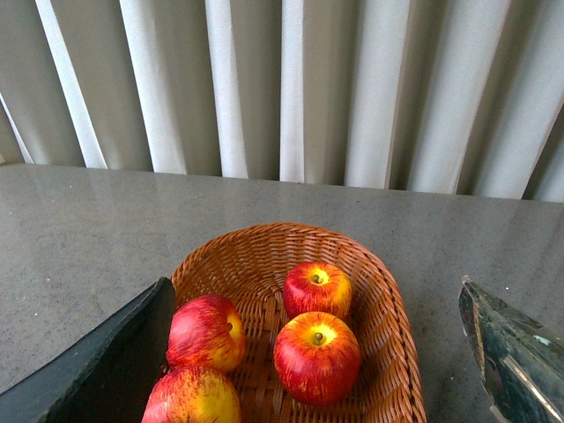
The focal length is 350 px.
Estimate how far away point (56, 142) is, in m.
0.754
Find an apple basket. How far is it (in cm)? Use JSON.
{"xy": [245, 263], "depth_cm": 43.5}
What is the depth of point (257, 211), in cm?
60.7
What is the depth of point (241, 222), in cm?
57.8
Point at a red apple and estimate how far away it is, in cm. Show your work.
Location: (315, 285)
Edge pixels: (284, 289), (351, 291)
Size in pixels = sqrt((351 - 284)**2 + (291 - 289)**2) = 67 px
True size ~ 6.5 cm
Distance = focal length * true size / size in pixels = 350 * 6.5 / 67 = 34.0 cm
